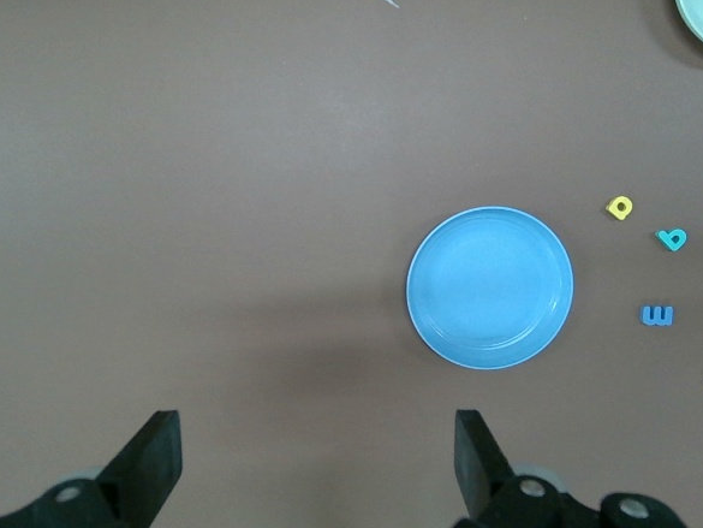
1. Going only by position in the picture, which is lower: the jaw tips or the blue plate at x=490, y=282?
the jaw tips
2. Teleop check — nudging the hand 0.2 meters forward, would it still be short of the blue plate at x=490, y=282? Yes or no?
yes
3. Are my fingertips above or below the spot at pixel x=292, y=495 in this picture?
above
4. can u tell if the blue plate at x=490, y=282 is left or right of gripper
right
